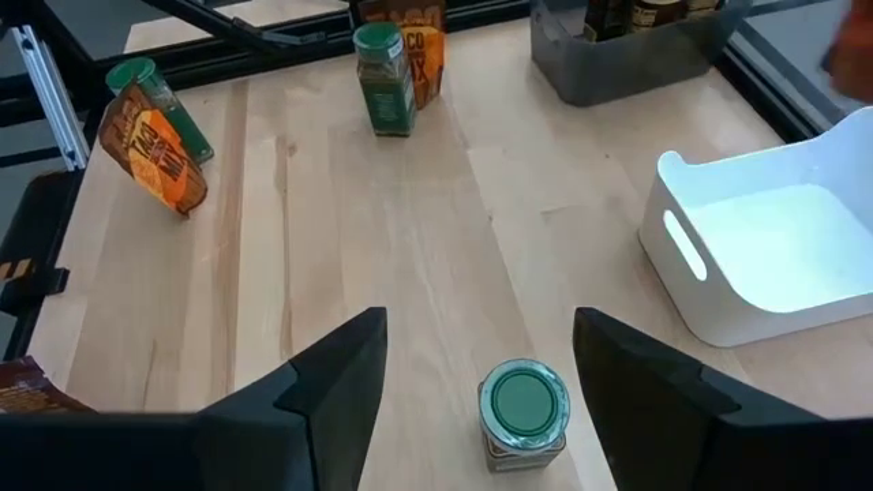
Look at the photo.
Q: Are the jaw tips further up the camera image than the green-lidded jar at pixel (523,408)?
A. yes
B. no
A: A. yes
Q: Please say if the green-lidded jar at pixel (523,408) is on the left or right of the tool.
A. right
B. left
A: A. right
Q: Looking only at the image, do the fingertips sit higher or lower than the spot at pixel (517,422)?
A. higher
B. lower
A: A. higher
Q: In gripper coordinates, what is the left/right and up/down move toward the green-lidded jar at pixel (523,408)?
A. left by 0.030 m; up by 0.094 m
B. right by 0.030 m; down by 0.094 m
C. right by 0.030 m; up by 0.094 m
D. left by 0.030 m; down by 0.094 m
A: B. right by 0.030 m; down by 0.094 m
